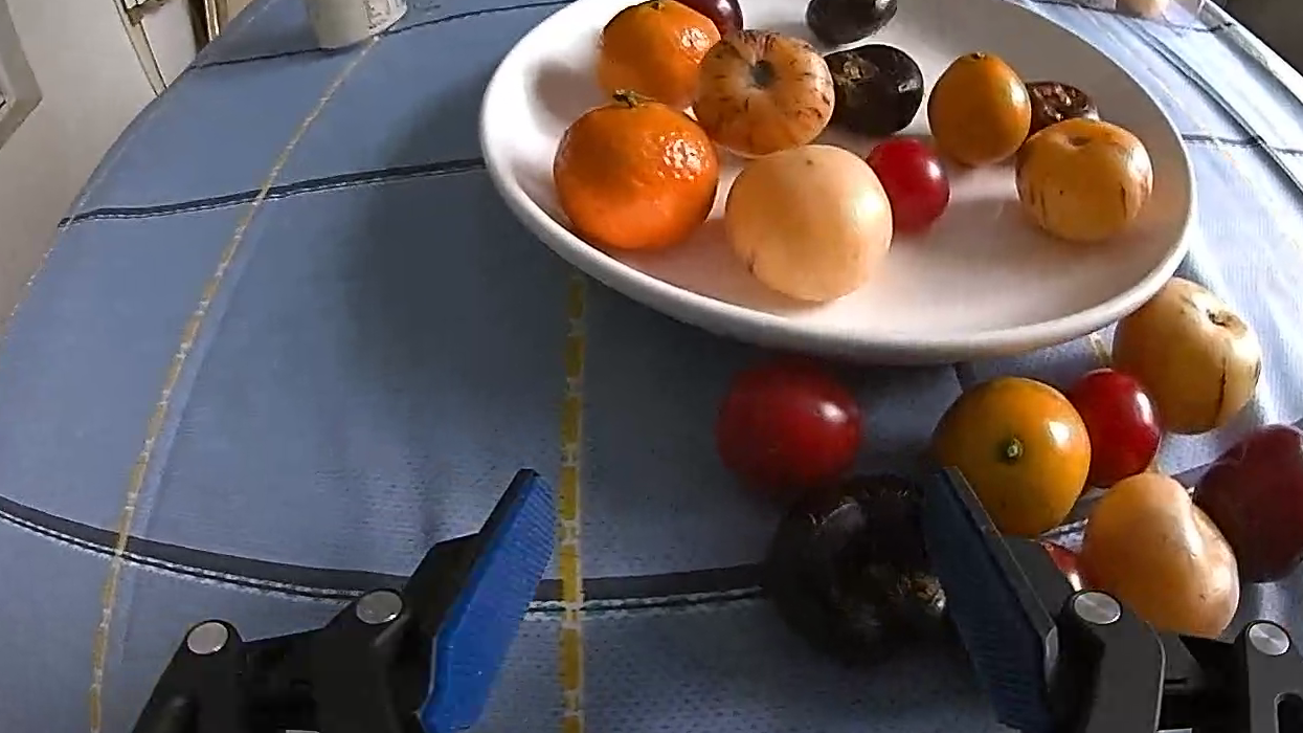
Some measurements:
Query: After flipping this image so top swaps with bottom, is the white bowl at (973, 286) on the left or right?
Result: Right.
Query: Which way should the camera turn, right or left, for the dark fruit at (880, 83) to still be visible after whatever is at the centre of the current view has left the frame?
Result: Right.
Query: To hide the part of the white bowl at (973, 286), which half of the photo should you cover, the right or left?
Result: Right.
